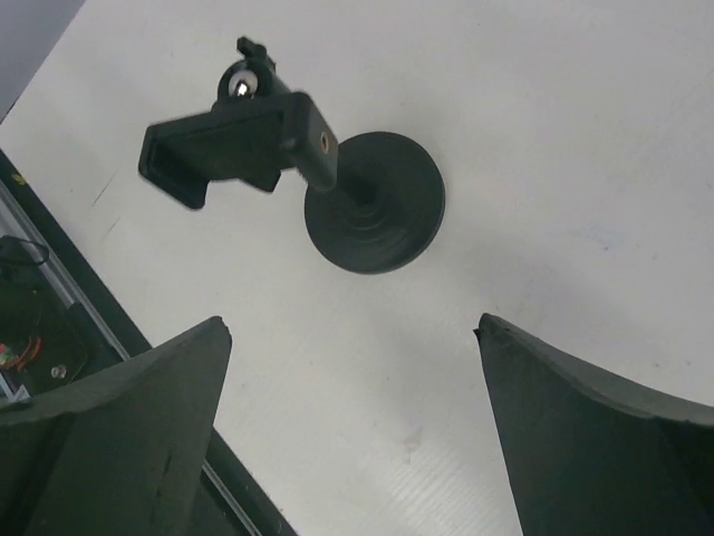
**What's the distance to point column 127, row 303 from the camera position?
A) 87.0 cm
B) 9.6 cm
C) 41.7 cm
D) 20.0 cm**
C

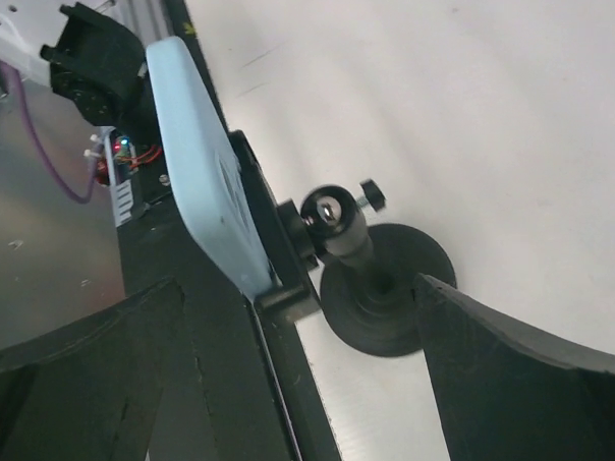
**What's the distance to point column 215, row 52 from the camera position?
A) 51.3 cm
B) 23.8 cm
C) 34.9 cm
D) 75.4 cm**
A

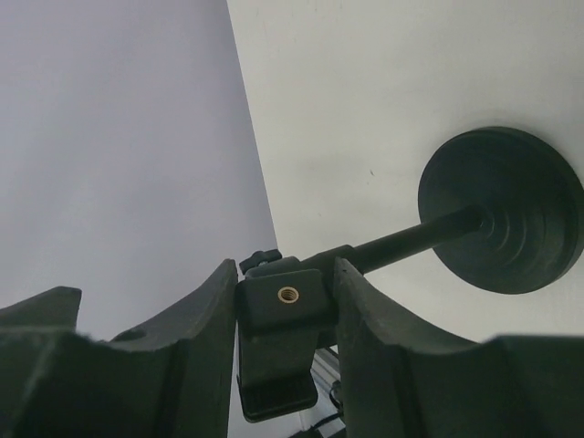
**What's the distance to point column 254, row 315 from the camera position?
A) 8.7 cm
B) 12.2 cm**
B

